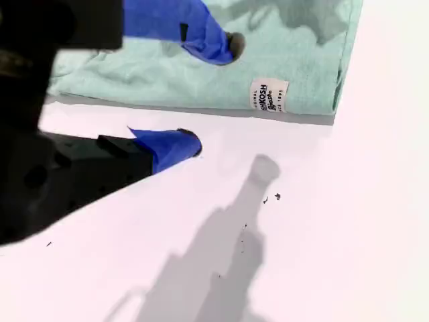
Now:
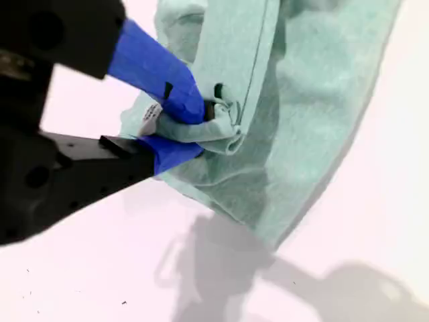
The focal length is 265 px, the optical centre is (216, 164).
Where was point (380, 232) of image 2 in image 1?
[249, 126]
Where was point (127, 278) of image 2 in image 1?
[47, 260]
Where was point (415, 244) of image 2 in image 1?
[270, 125]
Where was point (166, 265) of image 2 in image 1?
[88, 227]
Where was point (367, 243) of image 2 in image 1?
[242, 136]
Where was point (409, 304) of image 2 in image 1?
[271, 169]
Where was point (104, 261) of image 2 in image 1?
[25, 253]
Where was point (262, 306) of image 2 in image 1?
[169, 227]
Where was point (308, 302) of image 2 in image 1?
[205, 204]
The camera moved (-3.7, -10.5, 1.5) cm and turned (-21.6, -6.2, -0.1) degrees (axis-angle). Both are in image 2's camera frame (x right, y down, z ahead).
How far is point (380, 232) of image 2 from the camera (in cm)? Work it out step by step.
Same point in image 1: (249, 126)
Lens distortion: small
Without the rotation = (249, 126) rotated by (21.6, 6.2, 0.1) degrees = (286, 10)
Parallax in y = 10 - 232 = -222 px
Pixels from centre = 10 - 164 = -154 px
Depth = (focal length * move down - pixels from centre * move ahead) / parallax = (265 * (-10.5) - (-154) * 1.5) / (-222) = (-2782.5 - (-231)) / (-222) = -2551.5 / (-222) = 11.5 cm
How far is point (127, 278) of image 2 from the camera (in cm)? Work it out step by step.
Same point in image 1: (47, 260)
Lens distortion: small
Without the rotation = (47, 260) rotated by (21.6, 6.2, 0.1) degrees = (93, 154)
Parallax in y = 154 - 278 = -124 px
Pixels from centre = 154 - 164 = -10 px
Depth = (focal length * move down - pixels from centre * move ahead) / parallax = (265 * (-10.5) - (-10) * 1.5) / (-124) = (-2782.5 - (-15)) / (-124) = -2767.5 / (-124) = 22.3 cm
